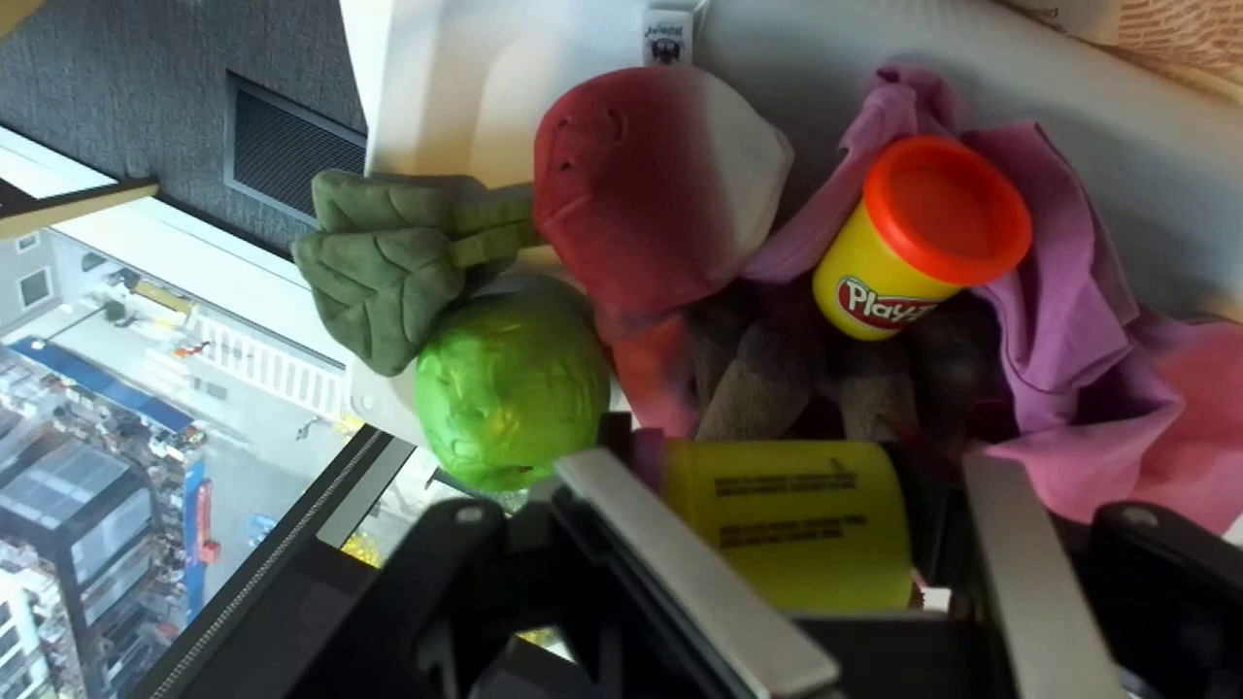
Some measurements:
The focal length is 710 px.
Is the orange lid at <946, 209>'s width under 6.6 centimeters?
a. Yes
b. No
a

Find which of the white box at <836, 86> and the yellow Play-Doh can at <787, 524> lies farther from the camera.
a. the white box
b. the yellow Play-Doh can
a

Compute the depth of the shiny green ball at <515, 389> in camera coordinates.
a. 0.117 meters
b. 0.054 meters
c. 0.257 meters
c

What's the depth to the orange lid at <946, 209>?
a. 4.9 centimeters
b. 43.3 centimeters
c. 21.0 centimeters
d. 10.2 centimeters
c

